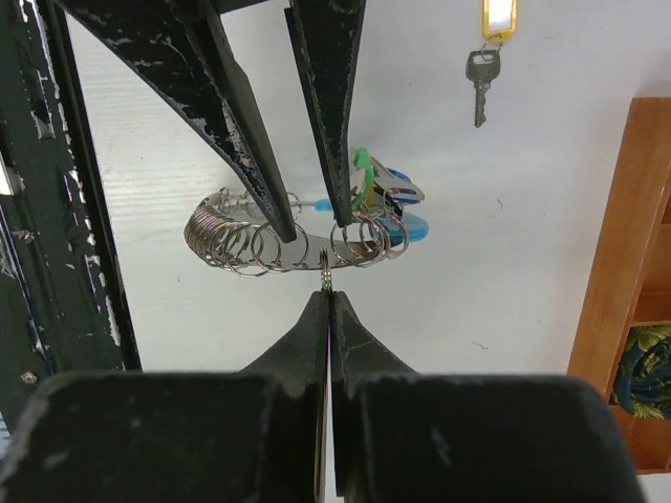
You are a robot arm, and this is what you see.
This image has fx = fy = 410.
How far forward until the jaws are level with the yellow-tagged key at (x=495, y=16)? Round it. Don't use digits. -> twenty-two centimetres
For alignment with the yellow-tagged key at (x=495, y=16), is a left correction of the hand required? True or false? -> false
